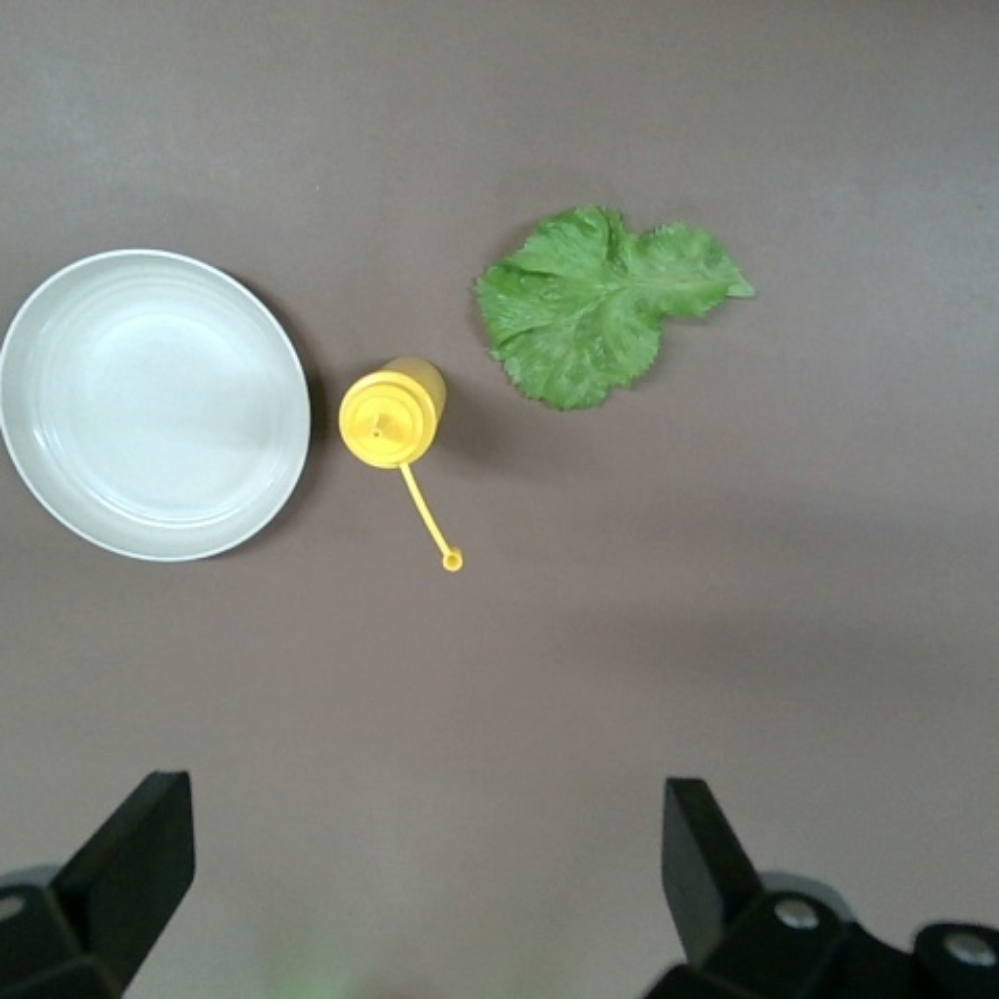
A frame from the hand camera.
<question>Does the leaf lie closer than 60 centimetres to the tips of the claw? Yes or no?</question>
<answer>yes</answer>
